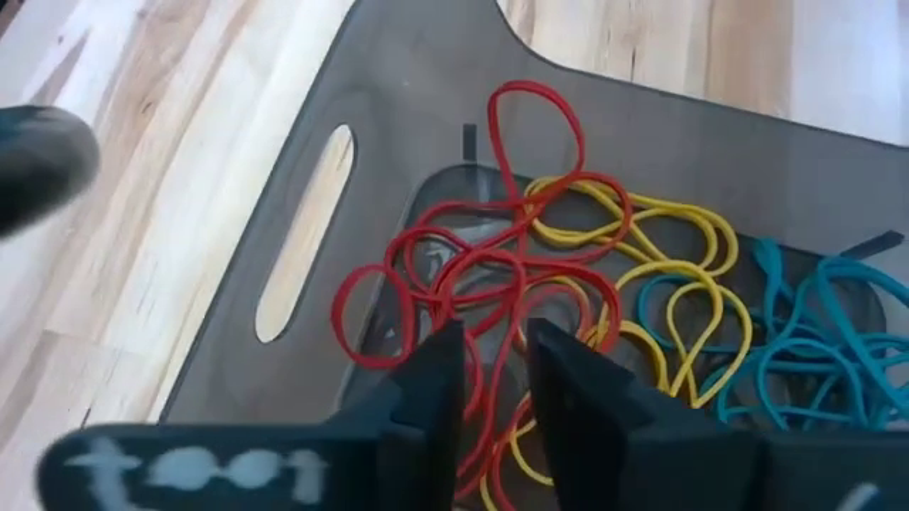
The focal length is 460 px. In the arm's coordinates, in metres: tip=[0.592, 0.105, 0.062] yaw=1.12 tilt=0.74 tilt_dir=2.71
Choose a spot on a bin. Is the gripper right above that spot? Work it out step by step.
Bin: at (286, 256)
Going straight down, the gripper lands at: (491, 370)
Gap right in the image ≈ -0.077 m
Gap up in the image ≈ 0.044 m
Image right, in the arm's axes = (cos(yaw), sin(yaw)) = (cos(1.12), sin(1.12)) = (0.436, 0.900)
Image up, in the arm's axes = (-sin(yaw), cos(yaw)) = (-0.900, 0.436)
Move = gap right × image right + gap up × image up = -0.077 × (0.436, 0.900) + 0.044 × (-0.900, 0.436) = (-0.073, -0.050) m
New position = tip + move = (0.592, 0.105) + (-0.073, -0.050) = (0.519, 0.055) m
Length of the move = √((-0.073)² + (-0.050)²) = 0.088 m
Lined up (within 0.02 m)? 0.088 ≥ 0.02, so no
